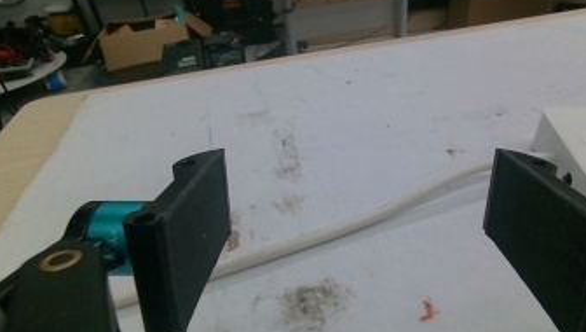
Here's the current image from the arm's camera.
### Next: the spot at [382, 53] or the spot at [32, 151], which is closer to the camera? Answer in a sentence.
The spot at [32, 151] is nearer the lens.

### Please determine how far apart the spot at [32, 151] and the spot at [382, 53] are. Tell me briefly.
approx 389 millimetres

### Is the spot at [295, 123] located more distant from the camera compared to the spot at [285, 200]?
Yes

### how far away is the spot at [475, 231] from the spot at [524, 25]
Tell me briefly.
Just about 428 millimetres.

